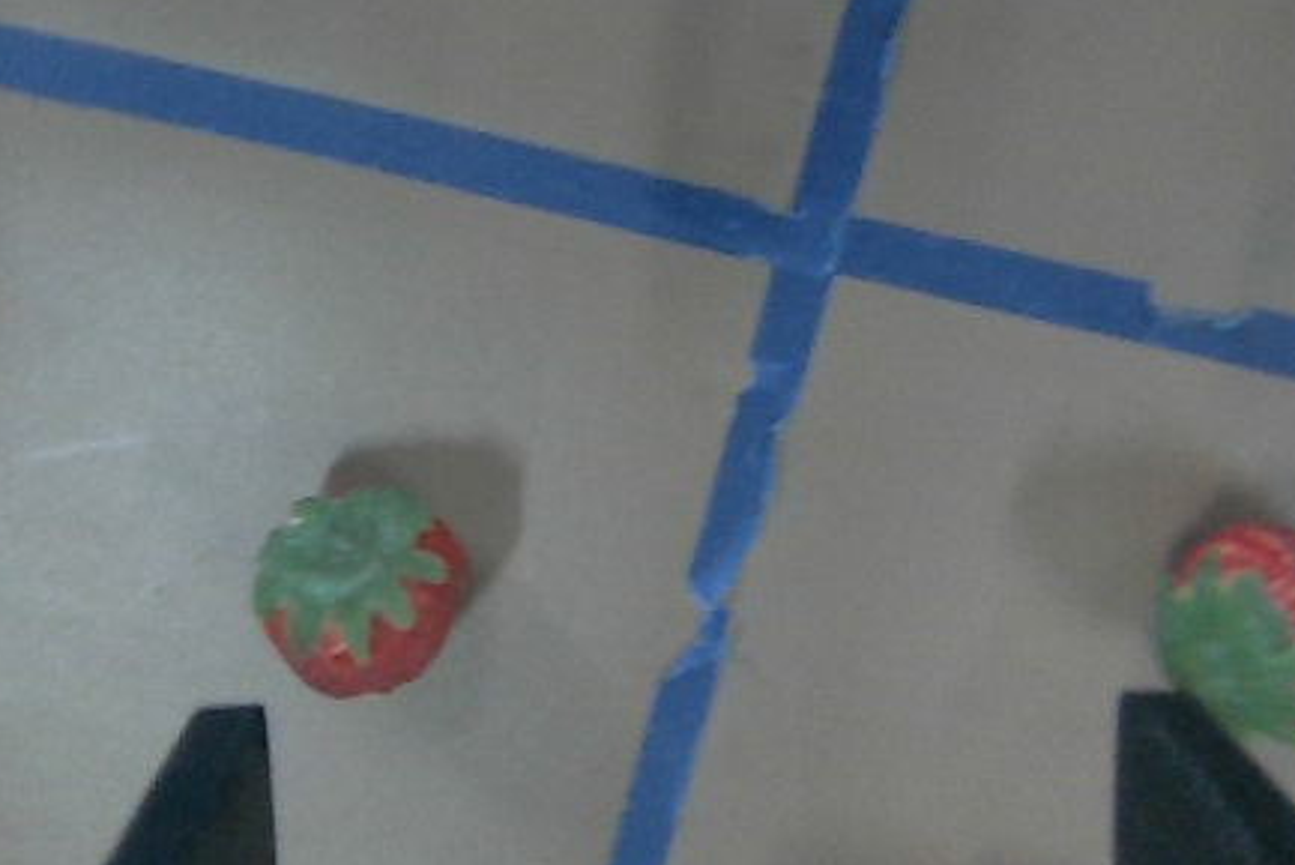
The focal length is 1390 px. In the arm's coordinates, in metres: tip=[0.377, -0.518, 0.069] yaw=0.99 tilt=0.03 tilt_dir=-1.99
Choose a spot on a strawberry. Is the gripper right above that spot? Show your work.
Strawberry: at (1275, 633)
Going straight down, the gripper lands at: (668, 539)
Error right in the image ≈ 0.086 m
Error up in the image ≈ -0.006 m
Image right, in the arm's axes = (cos(yaw), sin(yaw)) = (cos(0.99), sin(0.99)) = (0.549, 0.836)
Image up, in the arm's axes = (-sin(yaw), cos(yaw)) = (-0.836, 0.549)
Move = error right * image right + error up * image up = 0.086 * (0.549, 0.836) + (-0.006) * (-0.836, 0.549) = (0.052, 0.069) m
New position = tip + move = (0.377, -0.518) + (0.052, 0.069) = (0.429, -0.449) m
Distance to move = sqrt(0.052^2 + 0.069^2) = 0.086 m
Lined up (within 0.02 m)? 0.086 >= 0.02, so no
